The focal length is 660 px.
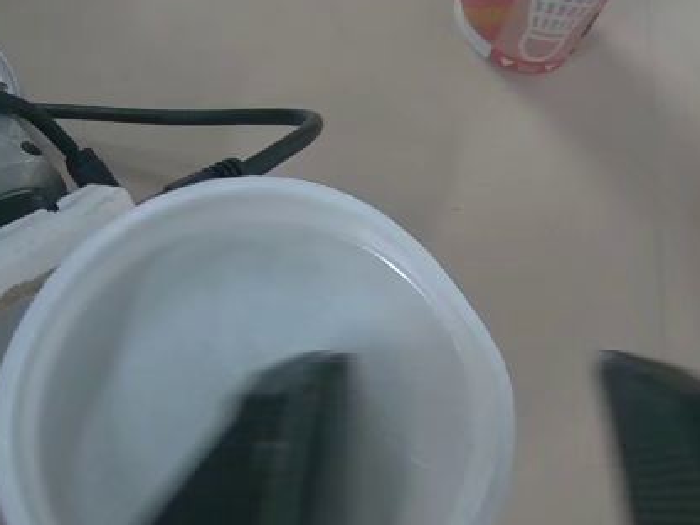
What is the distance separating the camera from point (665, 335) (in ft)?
0.934

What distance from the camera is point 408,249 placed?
0.100 meters

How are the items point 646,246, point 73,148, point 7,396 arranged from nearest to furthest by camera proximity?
point 7,396 → point 73,148 → point 646,246

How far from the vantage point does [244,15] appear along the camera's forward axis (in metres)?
0.320

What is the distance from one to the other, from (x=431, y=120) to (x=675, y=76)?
0.476 feet

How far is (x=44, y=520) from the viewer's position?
8.1 centimetres

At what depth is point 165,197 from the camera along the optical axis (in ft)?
0.308

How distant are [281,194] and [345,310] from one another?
20 millimetres

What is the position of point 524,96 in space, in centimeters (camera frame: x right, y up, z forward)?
(8.6, 8.2, 32.8)

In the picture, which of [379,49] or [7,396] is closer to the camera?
[7,396]

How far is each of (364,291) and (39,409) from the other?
0.150 ft

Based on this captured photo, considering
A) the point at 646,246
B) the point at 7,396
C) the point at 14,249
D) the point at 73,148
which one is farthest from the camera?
the point at 646,246

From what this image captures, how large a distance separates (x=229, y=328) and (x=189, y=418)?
1.4 cm

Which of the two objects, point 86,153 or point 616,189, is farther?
point 616,189

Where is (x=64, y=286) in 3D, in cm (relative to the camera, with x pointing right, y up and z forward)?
(-3.6, -0.3, 8.8)

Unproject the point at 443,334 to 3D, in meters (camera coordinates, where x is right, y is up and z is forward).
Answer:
(0.014, -0.011, 0.096)

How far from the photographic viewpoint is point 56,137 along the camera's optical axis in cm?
23.2

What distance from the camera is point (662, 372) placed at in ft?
0.260

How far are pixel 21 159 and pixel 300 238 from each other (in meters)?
0.147

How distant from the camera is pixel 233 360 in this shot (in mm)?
100

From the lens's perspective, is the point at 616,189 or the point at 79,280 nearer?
the point at 79,280

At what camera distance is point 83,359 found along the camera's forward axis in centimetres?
9.1
